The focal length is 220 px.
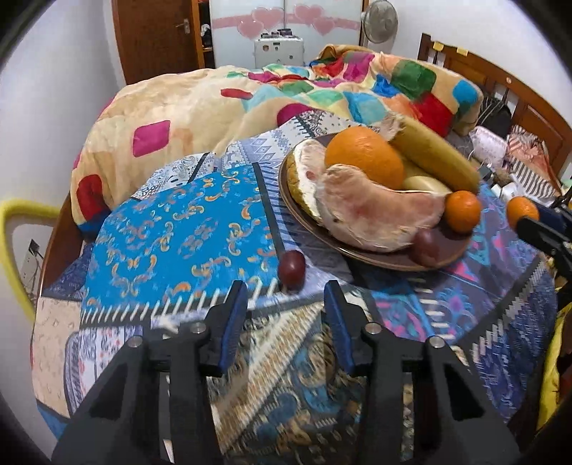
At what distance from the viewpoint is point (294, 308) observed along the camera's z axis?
13.5cm

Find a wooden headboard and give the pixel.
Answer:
(501, 74)

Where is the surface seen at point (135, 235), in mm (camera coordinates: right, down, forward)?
(-145, 5, 176)

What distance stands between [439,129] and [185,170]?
63.0 cm

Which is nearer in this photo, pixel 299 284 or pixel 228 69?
pixel 299 284

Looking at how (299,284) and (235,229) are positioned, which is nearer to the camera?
(299,284)

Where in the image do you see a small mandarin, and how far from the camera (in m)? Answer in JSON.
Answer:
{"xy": [462, 211], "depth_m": 0.133}

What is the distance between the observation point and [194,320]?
0.130 m

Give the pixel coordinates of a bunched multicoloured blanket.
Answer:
(250, 96)

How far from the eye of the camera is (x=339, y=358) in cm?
7.5

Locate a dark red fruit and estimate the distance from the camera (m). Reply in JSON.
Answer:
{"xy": [425, 246], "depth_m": 0.121}

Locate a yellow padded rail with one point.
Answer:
(3,232)

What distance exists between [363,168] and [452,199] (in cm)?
8.8

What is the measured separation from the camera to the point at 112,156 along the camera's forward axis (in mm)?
365

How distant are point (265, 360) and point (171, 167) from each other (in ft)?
1.063

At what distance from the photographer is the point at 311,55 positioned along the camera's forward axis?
1.489 meters

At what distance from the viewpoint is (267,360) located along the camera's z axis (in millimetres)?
114

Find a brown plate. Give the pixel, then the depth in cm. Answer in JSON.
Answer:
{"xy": [375, 258], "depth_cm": 13.0}

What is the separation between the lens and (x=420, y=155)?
0.150 metres

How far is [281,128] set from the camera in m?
0.353

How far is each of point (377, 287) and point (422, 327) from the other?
45mm

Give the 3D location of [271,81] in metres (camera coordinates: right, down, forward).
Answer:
(-0.055, -0.548, 0.671)

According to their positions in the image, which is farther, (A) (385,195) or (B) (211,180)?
(B) (211,180)
